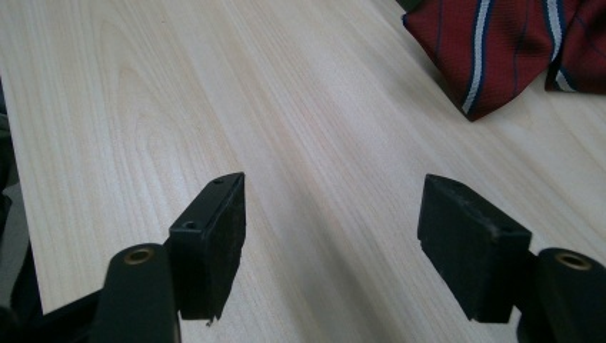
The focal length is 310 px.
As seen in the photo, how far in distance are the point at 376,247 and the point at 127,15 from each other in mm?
201

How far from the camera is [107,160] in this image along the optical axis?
0.158 meters

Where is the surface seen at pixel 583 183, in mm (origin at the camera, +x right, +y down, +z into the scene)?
(126, 5, 138)

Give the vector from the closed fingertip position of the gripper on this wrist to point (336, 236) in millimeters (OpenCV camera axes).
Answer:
(6, 20, 25)

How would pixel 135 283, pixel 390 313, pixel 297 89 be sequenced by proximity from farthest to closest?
pixel 297 89, pixel 390 313, pixel 135 283

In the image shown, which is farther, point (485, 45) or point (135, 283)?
point (485, 45)

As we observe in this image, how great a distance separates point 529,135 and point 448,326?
3.84 inches

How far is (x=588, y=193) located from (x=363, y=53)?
0.404ft

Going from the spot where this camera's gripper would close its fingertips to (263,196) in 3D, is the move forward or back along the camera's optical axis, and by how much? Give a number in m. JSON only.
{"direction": "forward", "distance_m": 0.033}

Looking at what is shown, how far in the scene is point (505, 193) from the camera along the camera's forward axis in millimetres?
139

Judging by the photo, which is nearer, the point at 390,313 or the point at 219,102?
the point at 390,313

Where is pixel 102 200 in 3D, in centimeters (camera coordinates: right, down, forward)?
(-9.8, 1.4, 15.1)

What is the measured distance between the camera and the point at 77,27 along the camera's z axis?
192mm

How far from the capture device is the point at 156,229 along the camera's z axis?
0.473 ft

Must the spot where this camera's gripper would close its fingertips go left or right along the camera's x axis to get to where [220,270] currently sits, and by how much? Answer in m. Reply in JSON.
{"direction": "left", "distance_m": 0.029}

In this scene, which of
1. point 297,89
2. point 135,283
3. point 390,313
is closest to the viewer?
point 135,283

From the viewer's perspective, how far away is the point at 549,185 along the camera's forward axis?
0.455ft

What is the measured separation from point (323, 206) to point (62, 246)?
12.4 cm

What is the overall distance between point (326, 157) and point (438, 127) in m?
0.057

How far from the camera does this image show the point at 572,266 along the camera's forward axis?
6.1 cm

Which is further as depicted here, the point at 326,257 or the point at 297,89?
the point at 297,89

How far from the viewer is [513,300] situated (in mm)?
68

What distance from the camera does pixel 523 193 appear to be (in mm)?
138

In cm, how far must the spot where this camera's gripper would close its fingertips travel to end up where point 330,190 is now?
3.3

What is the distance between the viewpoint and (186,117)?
16.3 cm

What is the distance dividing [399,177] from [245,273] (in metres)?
0.082

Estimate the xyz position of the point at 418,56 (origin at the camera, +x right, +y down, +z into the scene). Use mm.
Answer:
(62, -62, 166)
